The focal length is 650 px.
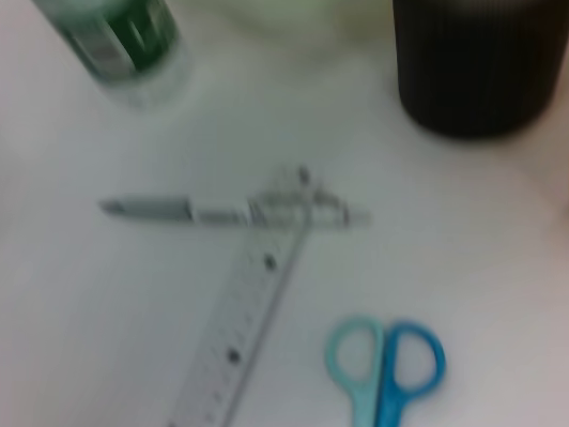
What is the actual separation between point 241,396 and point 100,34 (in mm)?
193

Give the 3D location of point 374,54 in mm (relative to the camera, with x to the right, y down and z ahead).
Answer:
(53, -93, 382)

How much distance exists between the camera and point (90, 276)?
13.76 inches

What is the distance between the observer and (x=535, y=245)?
1.017 feet

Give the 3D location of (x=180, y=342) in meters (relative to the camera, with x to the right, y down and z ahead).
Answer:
(-0.052, 0.065, 0.322)

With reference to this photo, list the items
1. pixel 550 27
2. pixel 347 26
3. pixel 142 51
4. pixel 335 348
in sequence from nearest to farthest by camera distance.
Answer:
pixel 550 27 < pixel 335 348 < pixel 142 51 < pixel 347 26

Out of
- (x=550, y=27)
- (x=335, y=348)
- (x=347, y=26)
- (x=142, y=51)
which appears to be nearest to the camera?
(x=550, y=27)

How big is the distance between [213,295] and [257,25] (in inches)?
7.11

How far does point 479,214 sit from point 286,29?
170 mm

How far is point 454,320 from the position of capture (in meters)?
0.301

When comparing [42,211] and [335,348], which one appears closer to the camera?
[335,348]

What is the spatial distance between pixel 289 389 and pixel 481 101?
16.2 centimetres

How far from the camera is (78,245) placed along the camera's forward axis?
36.0 cm

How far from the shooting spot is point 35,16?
0.456 meters

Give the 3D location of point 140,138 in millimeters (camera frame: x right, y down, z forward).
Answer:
(-86, -45, 387)

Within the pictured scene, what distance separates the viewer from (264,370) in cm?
30.8

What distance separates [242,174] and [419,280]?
11.4 centimetres

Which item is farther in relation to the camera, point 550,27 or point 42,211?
point 42,211

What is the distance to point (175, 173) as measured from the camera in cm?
37.0

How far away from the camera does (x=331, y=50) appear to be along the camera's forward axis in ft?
1.280

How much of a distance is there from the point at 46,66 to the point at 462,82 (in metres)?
0.275

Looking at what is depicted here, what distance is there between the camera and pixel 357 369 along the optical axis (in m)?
0.299

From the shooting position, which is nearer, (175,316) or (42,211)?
(175,316)
